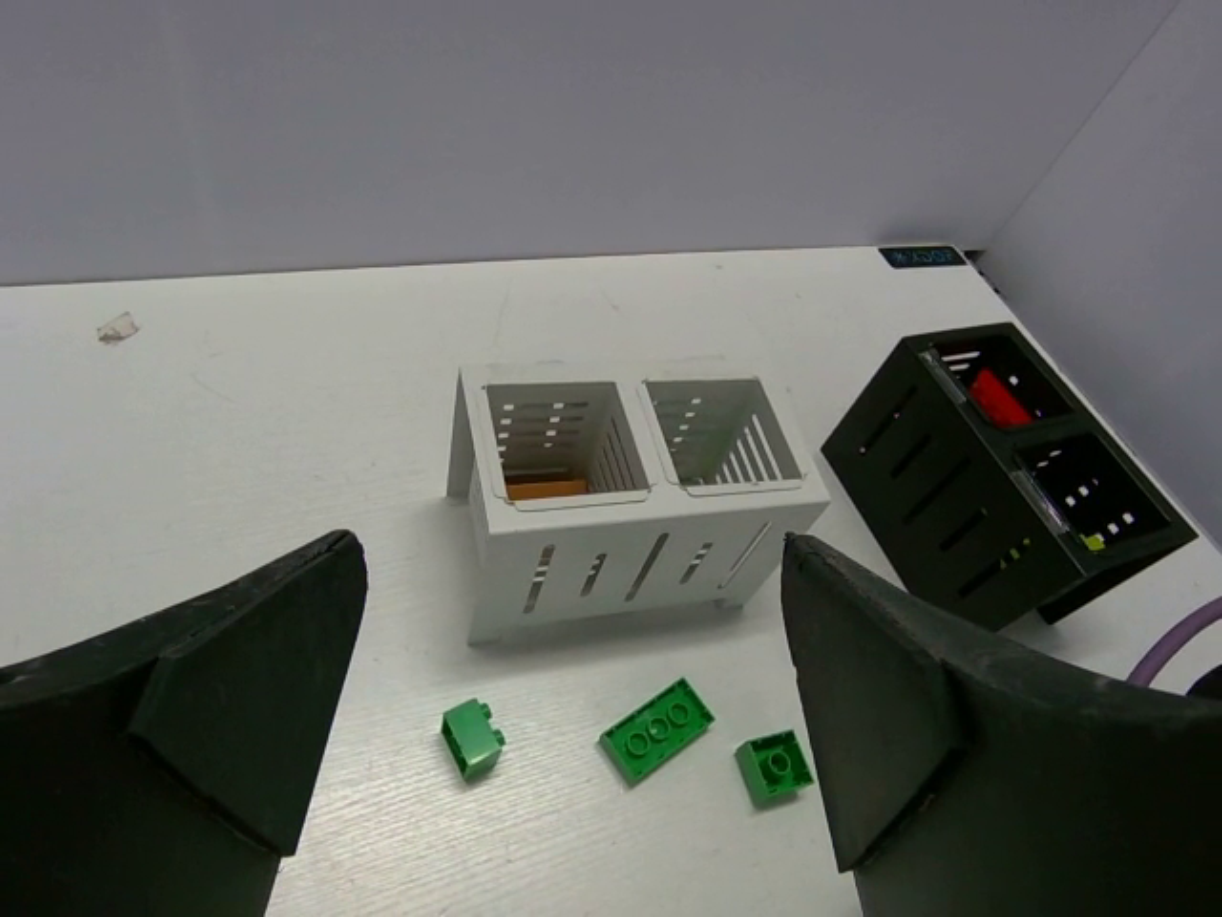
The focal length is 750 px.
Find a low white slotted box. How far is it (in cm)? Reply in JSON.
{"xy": [631, 566], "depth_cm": 41.4}
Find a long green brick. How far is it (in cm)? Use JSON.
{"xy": [657, 728], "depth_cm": 44.1}
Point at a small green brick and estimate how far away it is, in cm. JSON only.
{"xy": [472, 736], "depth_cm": 39.1}
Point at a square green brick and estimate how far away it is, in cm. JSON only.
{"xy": [774, 765], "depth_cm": 43.9}
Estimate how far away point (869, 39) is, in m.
0.59
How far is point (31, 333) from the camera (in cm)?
51.1
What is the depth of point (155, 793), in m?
0.08
